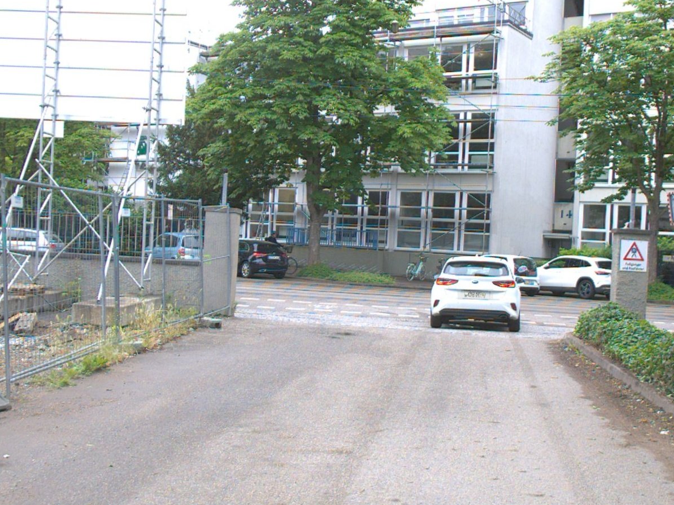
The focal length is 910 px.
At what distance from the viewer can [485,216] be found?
42841 millimetres

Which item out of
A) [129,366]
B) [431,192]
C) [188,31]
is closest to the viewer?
[129,366]

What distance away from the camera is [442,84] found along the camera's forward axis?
4416cm

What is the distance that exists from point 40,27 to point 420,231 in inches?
1191

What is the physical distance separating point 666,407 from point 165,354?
20.1 feet

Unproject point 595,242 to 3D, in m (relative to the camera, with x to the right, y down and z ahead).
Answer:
(13.62, -0.51, 48.49)

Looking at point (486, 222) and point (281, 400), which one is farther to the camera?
point (486, 222)

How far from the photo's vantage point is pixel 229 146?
122 feet

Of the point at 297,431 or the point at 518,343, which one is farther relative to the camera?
the point at 518,343

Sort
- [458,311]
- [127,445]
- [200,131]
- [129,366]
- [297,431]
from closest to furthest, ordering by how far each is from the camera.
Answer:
[127,445]
[297,431]
[129,366]
[458,311]
[200,131]

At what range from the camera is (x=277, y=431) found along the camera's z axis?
295 inches

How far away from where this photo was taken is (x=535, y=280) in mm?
34988

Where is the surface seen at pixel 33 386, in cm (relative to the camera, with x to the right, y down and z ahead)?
(-303, 127, 903)

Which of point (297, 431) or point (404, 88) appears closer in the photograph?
point (297, 431)

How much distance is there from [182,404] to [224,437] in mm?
1389

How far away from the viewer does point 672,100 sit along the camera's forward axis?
39447 millimetres

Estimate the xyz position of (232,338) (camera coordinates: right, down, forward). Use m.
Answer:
(-1.56, 1.23, 13.65)

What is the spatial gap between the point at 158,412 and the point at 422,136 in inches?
1137

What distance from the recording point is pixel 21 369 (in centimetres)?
955

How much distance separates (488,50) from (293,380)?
38.5m

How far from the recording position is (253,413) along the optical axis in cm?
816

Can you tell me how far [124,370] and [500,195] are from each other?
35.2 metres

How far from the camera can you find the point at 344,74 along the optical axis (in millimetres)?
38351
